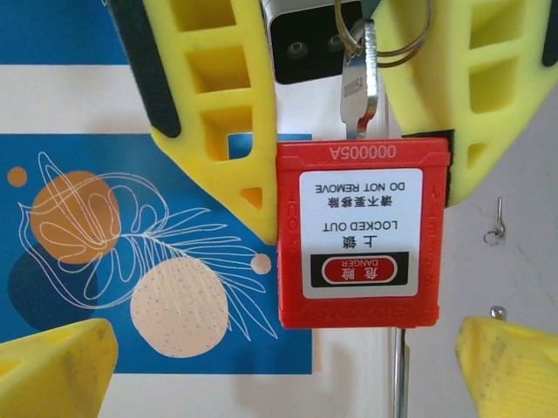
Distance (the surface at column 30, row 202, the surface at column 398, row 32) = 701 millimeters
the surface at column 148, row 90 distance to camera = 64 millimeters
the surface at column 451, row 204 observed depth = 81 millimeters
sensor-to-surface at column 30, row 202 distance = 604 millimeters
the surface at column 63, row 184 depth value = 605 millimeters
estimated 3D distance, the surface at column 369, row 361 to the surface at column 148, row 90 = 619 millimeters
distance camera to the surface at column 398, row 32 = 90 millimeters
